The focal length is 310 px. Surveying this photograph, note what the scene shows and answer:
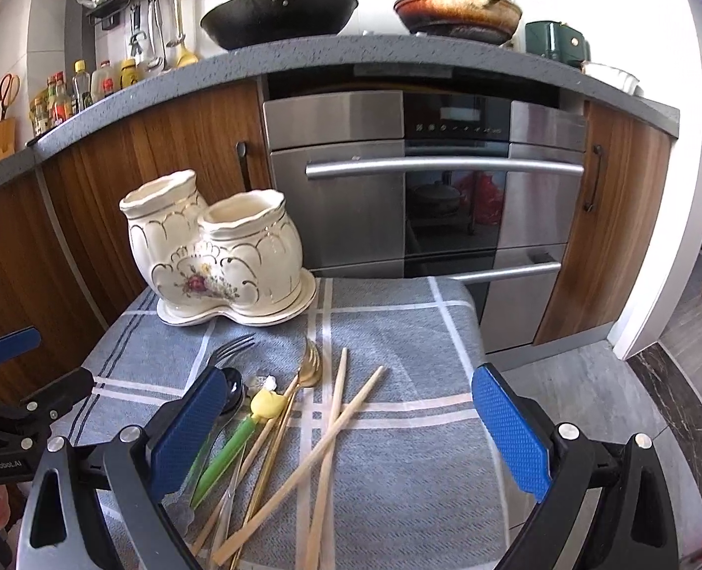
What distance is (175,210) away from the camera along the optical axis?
23.3 centimetres

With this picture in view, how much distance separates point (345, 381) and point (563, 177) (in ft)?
1.827

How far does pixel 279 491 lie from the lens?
15.7cm

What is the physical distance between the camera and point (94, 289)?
48.9 centimetres

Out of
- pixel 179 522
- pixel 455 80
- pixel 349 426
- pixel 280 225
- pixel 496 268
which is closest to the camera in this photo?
pixel 179 522

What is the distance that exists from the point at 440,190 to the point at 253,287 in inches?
14.06

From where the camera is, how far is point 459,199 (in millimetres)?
487

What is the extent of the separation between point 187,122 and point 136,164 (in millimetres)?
115

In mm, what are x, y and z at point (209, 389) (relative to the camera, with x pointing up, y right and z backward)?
(-35, -47, -90)

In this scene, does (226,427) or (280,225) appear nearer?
(226,427)

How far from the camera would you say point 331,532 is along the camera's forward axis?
5.53 inches

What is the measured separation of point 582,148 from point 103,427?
0.838 meters

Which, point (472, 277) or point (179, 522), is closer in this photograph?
point (179, 522)

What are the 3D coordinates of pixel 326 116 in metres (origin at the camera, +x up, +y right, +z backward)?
(0.240, -0.035, -0.388)

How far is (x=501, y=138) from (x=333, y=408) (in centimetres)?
47.8

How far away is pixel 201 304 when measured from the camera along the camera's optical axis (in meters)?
0.285

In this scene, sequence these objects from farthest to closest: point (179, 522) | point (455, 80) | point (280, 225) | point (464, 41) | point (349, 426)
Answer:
1. point (455, 80)
2. point (464, 41)
3. point (280, 225)
4. point (349, 426)
5. point (179, 522)

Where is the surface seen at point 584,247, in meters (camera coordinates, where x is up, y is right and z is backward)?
(0.088, 0.560, -0.572)

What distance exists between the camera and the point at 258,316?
11.10 inches

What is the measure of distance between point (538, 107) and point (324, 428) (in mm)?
570

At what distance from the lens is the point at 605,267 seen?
24.46 inches

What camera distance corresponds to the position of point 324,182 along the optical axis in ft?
1.462
